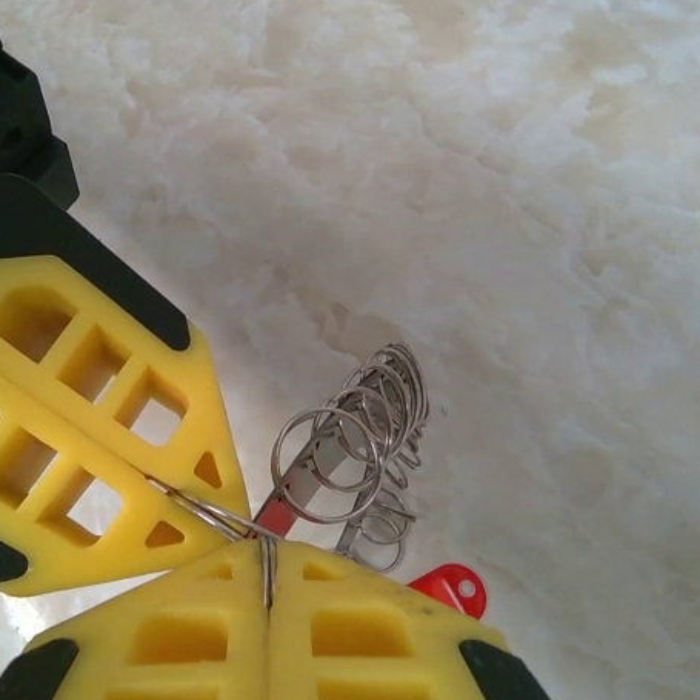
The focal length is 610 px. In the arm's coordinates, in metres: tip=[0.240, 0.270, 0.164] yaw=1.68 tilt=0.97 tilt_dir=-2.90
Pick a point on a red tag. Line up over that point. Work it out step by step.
Red tag: at (454, 585)
Spot straight below the gripper: (348, 634)
Offset right in the image ≈ 0.040 m
Offset up in the image ≈ 0.015 m
Image right, in the arm's axes = (cos(yaw), sin(yaw)) = (cos(1.68), sin(1.68)) = (-0.109, 0.994)
Image up, in the arm's axes = (-sin(yaw), cos(yaw)) = (-0.994, -0.109)
Move = offset right · image right + offset up · image up = 0.040 · (-0.109, 0.994) + 0.015 · (-0.994, -0.109) = (-0.019, 0.038) m
New position = tip + move = (0.240, 0.270) + (-0.019, 0.038) = (0.221, 0.308) m
Length of the move = √((-0.019)² + 0.038²) = 0.042 m
Lined up already (within 0.02 m)? 0.042 ≥ 0.02, so no
